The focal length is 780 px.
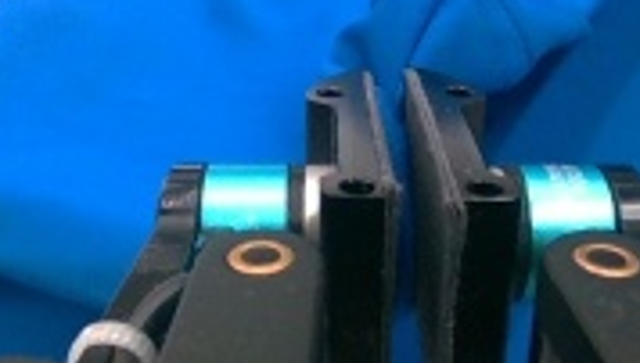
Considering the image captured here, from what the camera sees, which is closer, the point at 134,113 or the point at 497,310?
the point at 497,310

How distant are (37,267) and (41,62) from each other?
0.197 feet

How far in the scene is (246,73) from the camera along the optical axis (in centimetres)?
18.5

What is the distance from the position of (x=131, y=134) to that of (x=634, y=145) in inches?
4.48

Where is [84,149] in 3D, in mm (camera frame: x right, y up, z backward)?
(-52, 7, -172)

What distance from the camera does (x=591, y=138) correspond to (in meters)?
0.181

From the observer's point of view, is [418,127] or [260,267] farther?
[418,127]

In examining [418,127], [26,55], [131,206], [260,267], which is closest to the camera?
[260,267]

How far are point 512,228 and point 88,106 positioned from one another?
0.403 ft

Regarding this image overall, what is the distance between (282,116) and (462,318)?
0.325ft

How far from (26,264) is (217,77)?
0.206 feet

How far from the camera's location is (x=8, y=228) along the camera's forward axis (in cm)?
15.2

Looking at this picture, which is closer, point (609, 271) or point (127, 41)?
point (609, 271)

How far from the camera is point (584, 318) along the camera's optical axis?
67 mm

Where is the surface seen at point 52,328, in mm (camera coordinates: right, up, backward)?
(-56, -30, -165)

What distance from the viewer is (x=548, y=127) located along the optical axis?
7.10 inches

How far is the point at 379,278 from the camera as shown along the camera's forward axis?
3.42 inches

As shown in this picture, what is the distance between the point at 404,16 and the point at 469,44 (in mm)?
15

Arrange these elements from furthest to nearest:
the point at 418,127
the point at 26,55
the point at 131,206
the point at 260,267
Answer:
the point at 26,55
the point at 131,206
the point at 418,127
the point at 260,267

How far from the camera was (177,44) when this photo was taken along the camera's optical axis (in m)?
0.190

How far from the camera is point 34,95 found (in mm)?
180

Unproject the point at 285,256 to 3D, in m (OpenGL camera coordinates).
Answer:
(-0.003, -0.007, -0.075)

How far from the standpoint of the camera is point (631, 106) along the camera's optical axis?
18.2cm
